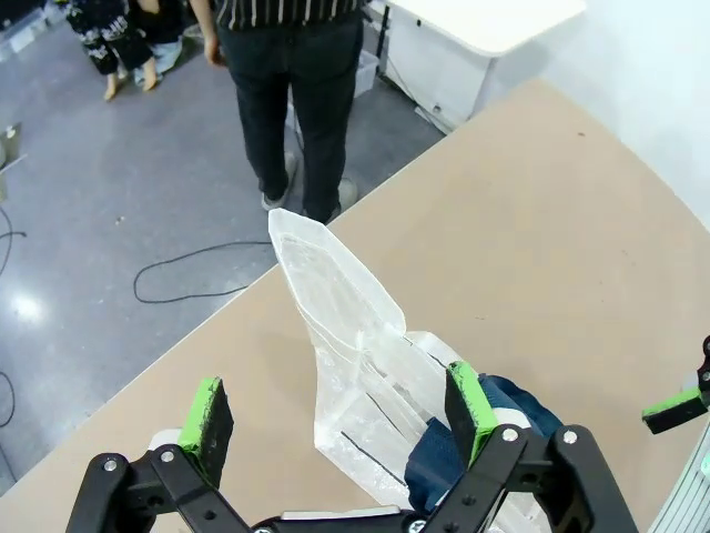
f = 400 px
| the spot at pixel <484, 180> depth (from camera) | 20.7 inches |
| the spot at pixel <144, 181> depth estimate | 61.4 inches |
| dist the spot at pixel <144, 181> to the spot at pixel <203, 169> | 11.2 inches |
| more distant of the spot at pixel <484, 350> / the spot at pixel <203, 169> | The spot at pixel <203, 169> |
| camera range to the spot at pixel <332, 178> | 49.3 inches |
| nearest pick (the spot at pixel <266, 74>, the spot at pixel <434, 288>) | The spot at pixel <434, 288> |
